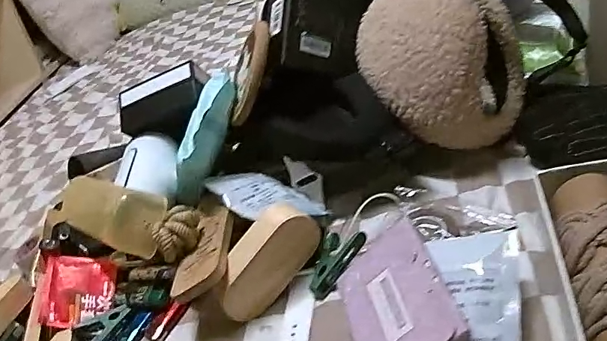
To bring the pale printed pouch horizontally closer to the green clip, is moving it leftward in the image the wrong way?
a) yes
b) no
b
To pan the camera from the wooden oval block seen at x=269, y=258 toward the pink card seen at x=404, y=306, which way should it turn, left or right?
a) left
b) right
b
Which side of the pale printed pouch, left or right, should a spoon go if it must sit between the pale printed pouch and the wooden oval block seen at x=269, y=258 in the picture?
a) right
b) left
b
